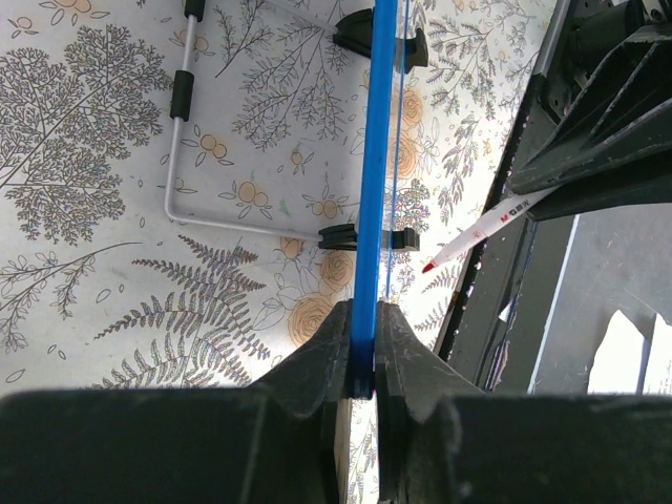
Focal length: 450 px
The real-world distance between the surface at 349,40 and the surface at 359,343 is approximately 27 cm.
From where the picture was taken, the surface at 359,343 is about 11 cm away.
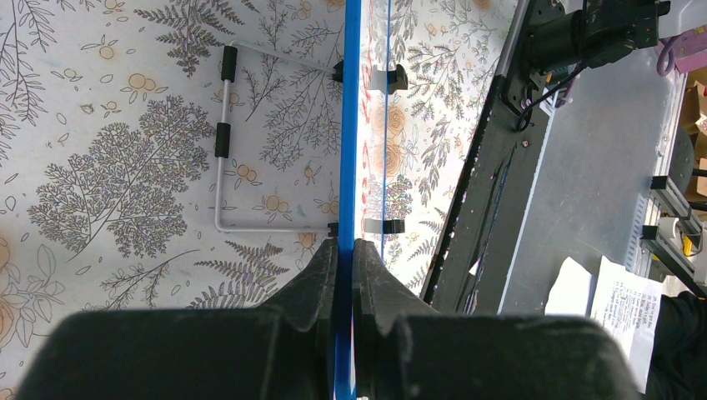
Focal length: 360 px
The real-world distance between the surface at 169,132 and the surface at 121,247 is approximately 9 cm.
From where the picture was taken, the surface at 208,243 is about 28 cm away.
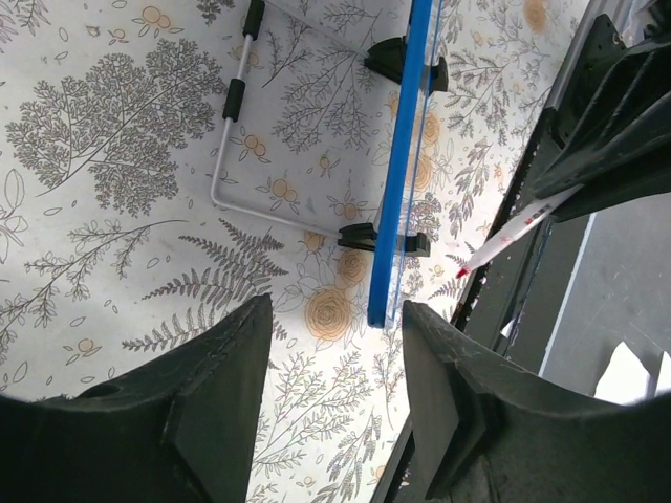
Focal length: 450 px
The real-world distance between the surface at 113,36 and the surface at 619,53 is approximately 56 cm.
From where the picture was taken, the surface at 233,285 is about 30 cm away.
